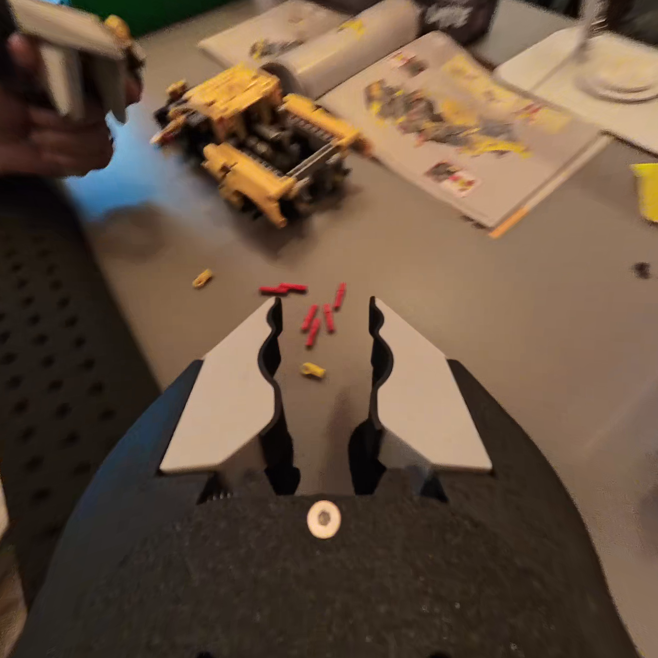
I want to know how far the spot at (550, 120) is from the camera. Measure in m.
0.298 meters.

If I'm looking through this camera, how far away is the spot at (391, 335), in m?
0.105 meters.

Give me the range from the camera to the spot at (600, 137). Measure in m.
0.284 meters.

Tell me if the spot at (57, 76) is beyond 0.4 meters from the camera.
No.

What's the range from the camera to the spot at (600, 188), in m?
0.257 meters.

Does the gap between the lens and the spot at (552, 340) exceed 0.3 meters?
No.

